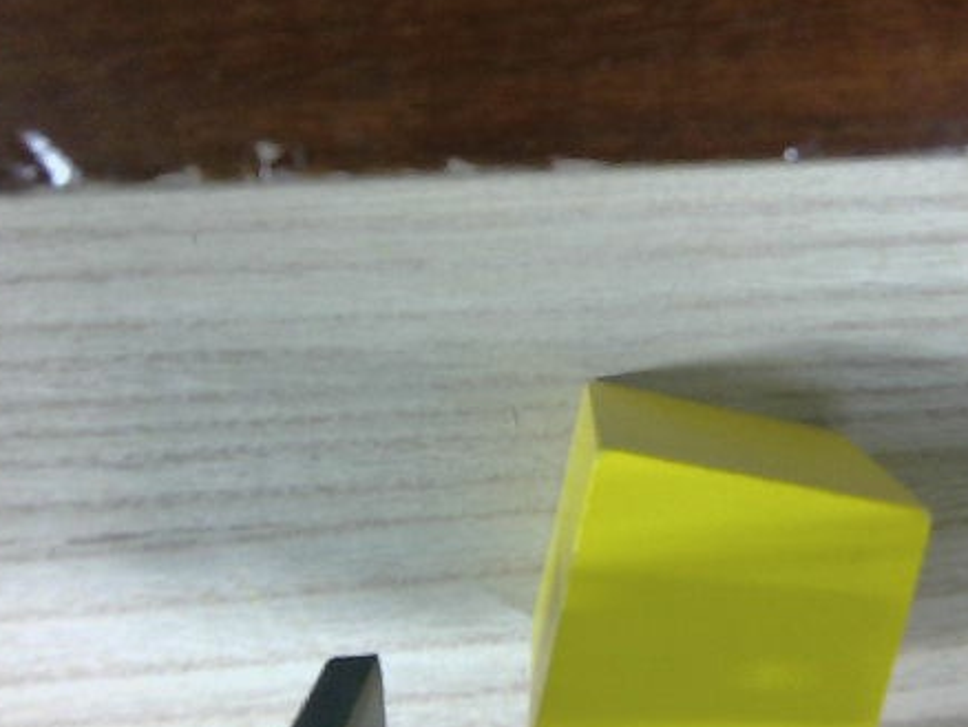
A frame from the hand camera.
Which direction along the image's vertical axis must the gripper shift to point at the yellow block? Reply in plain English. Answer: Go up.
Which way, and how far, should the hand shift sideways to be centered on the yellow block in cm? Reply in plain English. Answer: Roughly 0.5 centimetres to the right for the yellow block.
